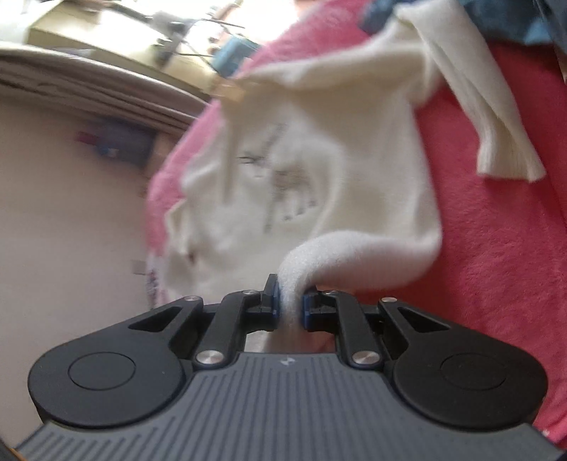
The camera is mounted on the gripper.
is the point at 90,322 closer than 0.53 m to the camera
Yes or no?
No

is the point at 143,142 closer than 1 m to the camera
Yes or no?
No

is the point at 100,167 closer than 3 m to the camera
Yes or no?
Yes

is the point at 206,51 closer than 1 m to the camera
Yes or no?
No

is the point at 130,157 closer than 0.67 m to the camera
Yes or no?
No

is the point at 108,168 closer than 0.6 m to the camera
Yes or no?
No

